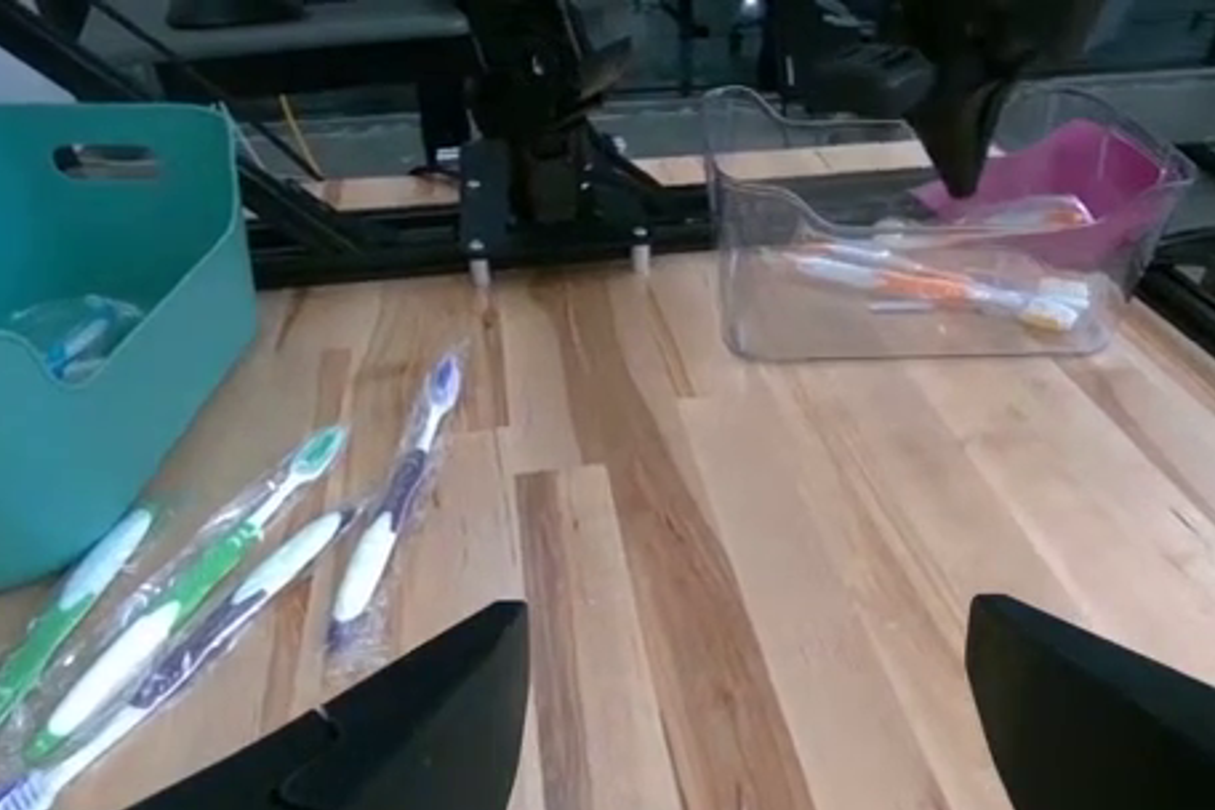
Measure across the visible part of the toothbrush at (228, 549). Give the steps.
Actual size ≈ 18.5 cm
Opposite edges: (28, 758), (342, 432)
Apparent size = √((342 - 28)² + (758 - 432)²) = 453 px
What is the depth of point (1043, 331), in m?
0.496
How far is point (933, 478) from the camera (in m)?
0.415
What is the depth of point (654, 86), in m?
3.450
